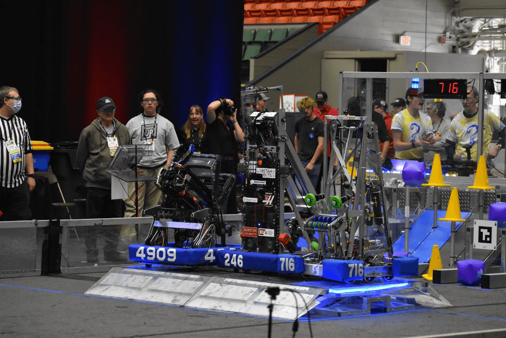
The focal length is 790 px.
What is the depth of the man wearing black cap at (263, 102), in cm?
1124.2
